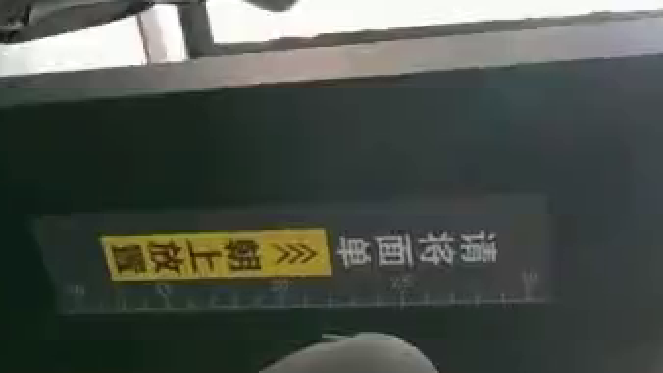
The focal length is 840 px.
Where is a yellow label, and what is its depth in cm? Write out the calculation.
Pixel: (226, 254)
Edges: (107, 258), (328, 252)
Apparent size = √((328 - 107)² + (258 - 252)²) = 221 px
Actual size ≈ 8.7 cm
Depth = focal length × actual size / apparent size = 840 × 8.7 / 221 = 33.1 cm
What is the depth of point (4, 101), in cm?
30.4
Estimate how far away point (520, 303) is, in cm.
30.9
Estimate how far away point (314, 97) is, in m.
0.28
